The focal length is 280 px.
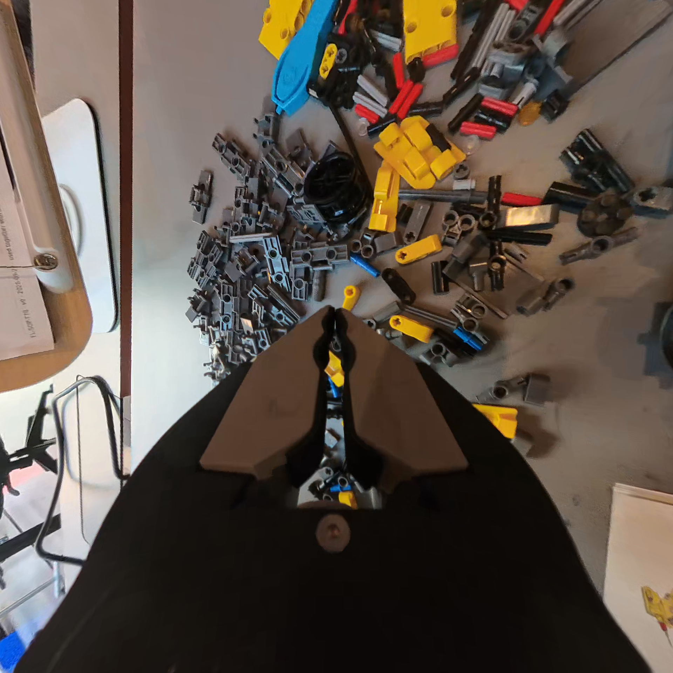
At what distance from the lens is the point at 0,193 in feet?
0.611

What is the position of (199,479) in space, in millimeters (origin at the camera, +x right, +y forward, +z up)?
(-30, 62, -31)

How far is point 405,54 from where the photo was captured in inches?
5.54

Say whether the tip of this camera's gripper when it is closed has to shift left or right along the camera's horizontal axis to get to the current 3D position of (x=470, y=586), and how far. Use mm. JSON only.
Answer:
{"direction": "right", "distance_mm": 21}

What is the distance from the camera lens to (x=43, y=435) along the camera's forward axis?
185.5 cm

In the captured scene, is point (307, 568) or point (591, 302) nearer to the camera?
point (307, 568)

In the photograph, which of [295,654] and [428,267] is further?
[428,267]

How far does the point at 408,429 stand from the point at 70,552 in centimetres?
64.9

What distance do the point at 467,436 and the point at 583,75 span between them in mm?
156

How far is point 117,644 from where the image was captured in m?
0.039

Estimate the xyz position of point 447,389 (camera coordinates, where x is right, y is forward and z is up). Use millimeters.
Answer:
(33, 85, -16)

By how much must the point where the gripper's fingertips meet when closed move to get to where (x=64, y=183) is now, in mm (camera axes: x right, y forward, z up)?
(-285, 144, 145)

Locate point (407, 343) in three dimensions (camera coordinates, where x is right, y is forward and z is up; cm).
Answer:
(4.1, 16.3, -0.4)

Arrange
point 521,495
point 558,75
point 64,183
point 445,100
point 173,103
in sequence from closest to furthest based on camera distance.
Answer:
point 521,495
point 558,75
point 445,100
point 173,103
point 64,183

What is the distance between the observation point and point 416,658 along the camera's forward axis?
0.124 feet

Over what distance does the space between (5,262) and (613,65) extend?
0.342 metres

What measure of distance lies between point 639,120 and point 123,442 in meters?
0.473

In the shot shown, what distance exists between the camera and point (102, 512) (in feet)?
1.214

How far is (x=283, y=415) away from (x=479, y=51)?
0.180 metres

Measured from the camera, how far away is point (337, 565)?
0.151 feet

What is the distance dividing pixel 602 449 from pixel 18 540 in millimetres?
2607

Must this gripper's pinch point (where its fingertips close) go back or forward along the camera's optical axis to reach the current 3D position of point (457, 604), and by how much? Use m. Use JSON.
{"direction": "back", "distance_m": 0.110}

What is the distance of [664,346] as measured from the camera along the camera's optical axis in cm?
11.2

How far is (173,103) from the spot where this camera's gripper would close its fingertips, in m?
0.222

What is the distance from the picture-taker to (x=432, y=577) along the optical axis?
0.045 metres

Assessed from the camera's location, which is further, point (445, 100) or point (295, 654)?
point (445, 100)

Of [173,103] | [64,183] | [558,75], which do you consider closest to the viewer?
[558,75]
